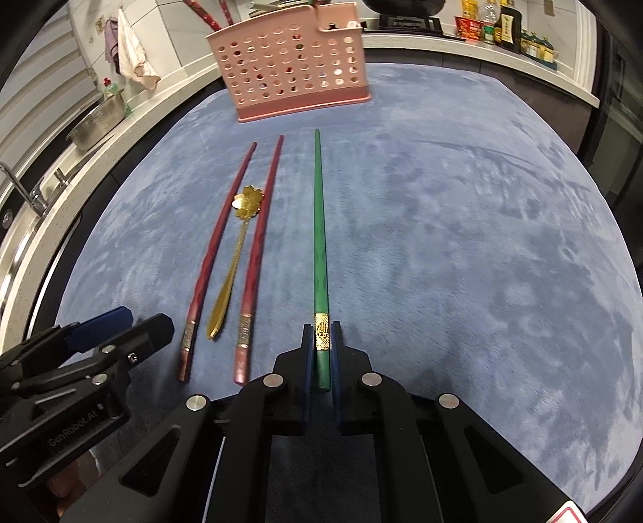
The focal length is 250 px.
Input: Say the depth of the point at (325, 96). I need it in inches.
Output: That's 10.3 inches.
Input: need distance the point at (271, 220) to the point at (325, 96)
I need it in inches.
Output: Best guess: 8.1 inches.
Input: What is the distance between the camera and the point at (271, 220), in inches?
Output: I'd say 7.0 inches.
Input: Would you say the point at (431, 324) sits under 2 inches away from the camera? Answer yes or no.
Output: no
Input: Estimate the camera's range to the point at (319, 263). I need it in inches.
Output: Around 5.9 inches.
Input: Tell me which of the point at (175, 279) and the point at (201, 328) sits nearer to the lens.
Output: The nearer one is the point at (201, 328).
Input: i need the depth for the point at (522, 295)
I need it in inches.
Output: It's about 4.4 inches away.
